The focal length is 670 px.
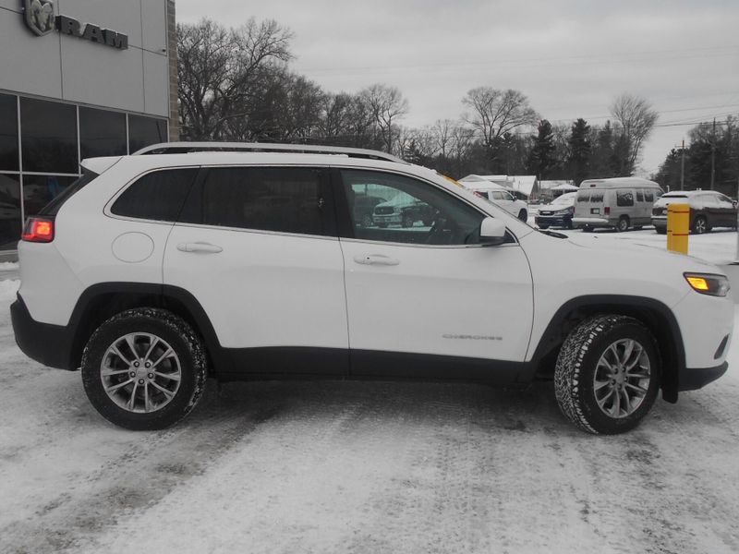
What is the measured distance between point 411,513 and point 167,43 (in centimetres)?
1894

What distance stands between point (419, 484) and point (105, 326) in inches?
81.1

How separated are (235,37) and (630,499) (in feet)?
195

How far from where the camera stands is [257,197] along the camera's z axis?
4.13 metres

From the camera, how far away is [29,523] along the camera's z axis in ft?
9.68

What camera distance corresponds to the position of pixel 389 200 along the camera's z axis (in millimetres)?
4129

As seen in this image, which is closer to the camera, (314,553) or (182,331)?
(314,553)

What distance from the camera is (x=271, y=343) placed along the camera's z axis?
4020mm

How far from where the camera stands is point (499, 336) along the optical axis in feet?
13.0

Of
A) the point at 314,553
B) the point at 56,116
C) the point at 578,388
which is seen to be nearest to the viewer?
the point at 314,553

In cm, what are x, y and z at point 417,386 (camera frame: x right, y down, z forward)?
(38, 85, 518)

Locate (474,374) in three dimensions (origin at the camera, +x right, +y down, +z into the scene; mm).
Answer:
(630, 585, 4016)

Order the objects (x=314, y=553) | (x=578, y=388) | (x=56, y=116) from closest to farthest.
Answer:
(x=314, y=553) < (x=578, y=388) < (x=56, y=116)

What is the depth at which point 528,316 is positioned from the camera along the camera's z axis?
3941 mm

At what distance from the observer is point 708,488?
3.38 meters

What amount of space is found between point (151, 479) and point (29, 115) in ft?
47.4

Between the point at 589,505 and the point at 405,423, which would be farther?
the point at 405,423

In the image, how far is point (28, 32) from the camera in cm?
1477

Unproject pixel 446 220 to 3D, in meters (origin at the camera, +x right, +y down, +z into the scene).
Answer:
(0.47, -0.35, 4.06)

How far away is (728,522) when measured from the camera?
9.90 ft

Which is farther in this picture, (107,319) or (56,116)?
(56,116)

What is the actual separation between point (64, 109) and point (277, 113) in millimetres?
43147

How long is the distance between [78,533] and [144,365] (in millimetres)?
1282
